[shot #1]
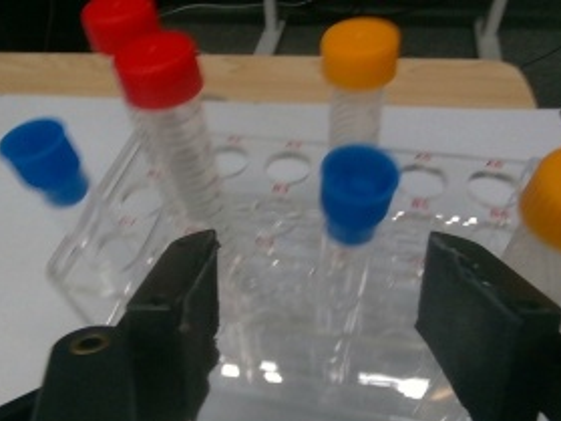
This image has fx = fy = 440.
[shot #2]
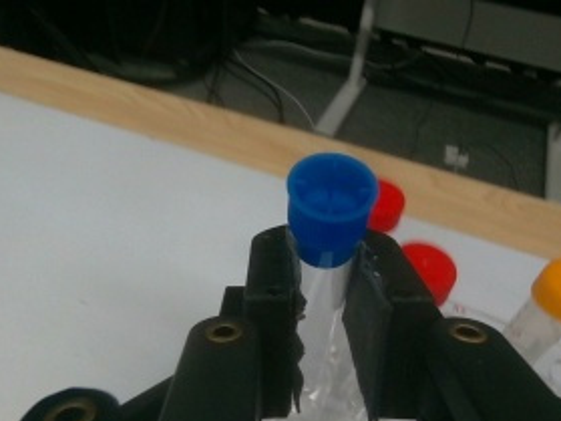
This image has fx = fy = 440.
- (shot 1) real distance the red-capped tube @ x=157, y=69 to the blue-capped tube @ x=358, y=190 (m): 0.06
